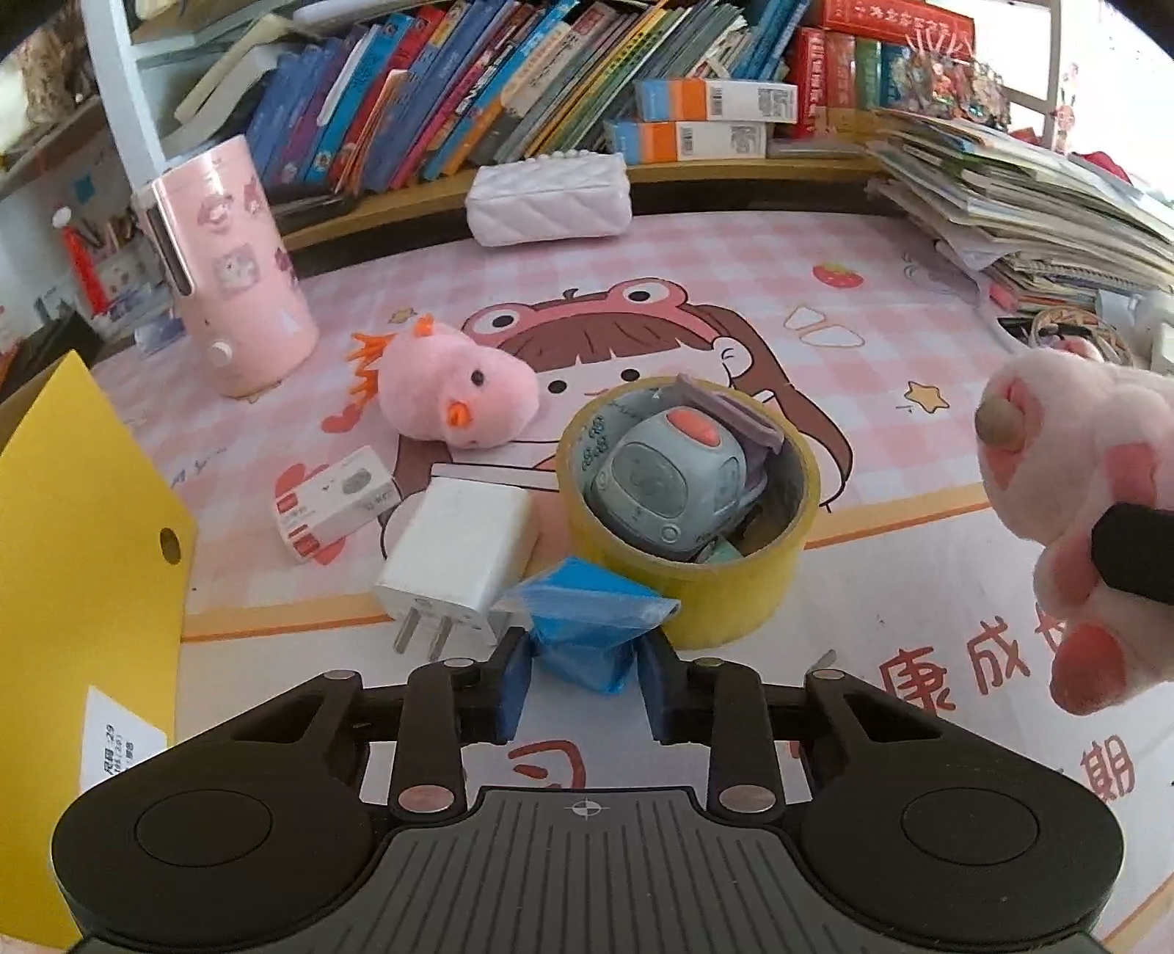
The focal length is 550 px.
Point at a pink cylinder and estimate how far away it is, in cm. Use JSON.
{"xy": [228, 268], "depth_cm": 24.6}
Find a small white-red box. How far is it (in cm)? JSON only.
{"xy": [334, 503], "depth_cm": 20.9}
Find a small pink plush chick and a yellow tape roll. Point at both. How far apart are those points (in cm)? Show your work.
Small pink plush chick: pixel (456, 393), depth ~ 21.4 cm
Yellow tape roll: pixel (690, 514), depth ~ 14.6 cm
Difference across the image ~ 9.4 cm
Depth difference = 21.4 - 14.6 = 6.8 cm
Straight-line distance = sqrt(difference across the image**2 + depth difference**2) = sqrt(9.4**2 + 6.8**2) = 11.6 cm
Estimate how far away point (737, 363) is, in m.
0.27
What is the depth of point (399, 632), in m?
0.17
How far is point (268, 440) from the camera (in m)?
0.27
